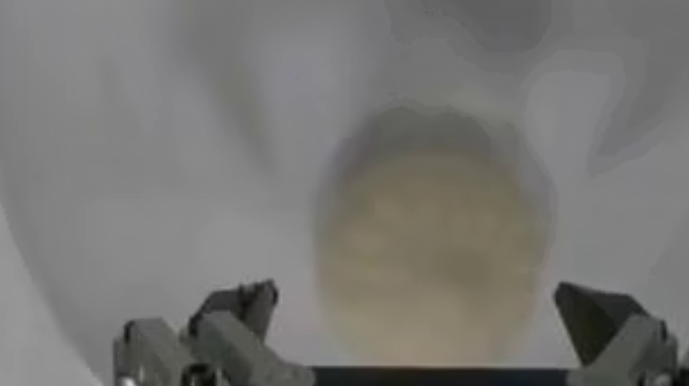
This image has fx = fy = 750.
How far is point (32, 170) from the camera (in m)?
0.270
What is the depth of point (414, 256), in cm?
28.1
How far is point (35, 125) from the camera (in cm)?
26.8
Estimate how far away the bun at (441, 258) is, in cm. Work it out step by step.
Physical span ≈ 8.5 cm
Edge pixels: (319, 258), (543, 258)
Apparent span = 543 - 319 = 224 px
Depth = focal length * physical span / apparent span = 750 * 8.5 / 224 = 28.5 cm
